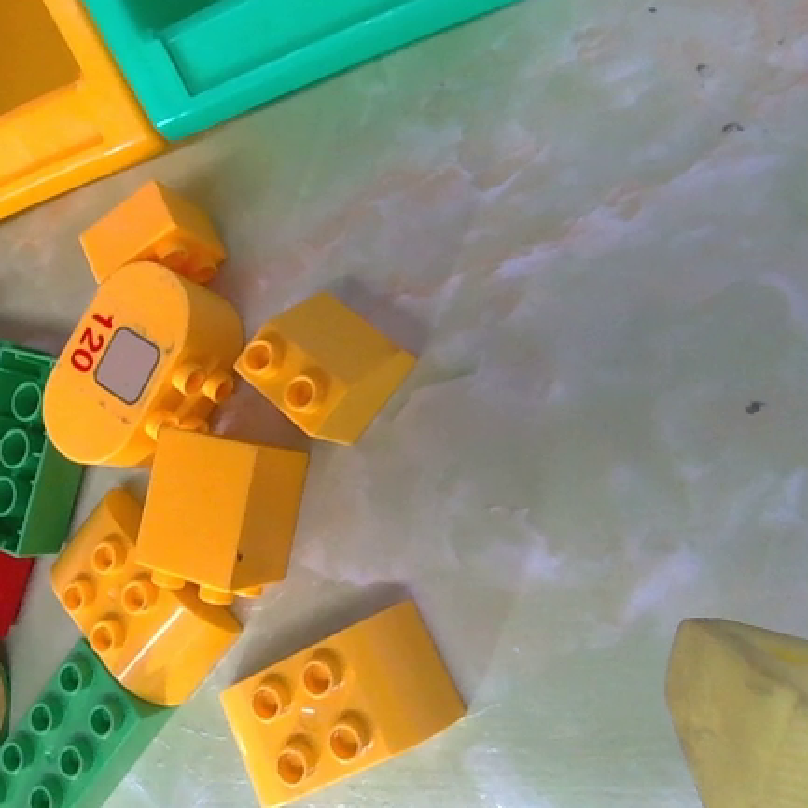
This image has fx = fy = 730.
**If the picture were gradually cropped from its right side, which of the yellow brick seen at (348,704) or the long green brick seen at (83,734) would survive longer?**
The long green brick

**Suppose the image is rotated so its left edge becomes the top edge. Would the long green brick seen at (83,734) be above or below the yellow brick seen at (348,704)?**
Above

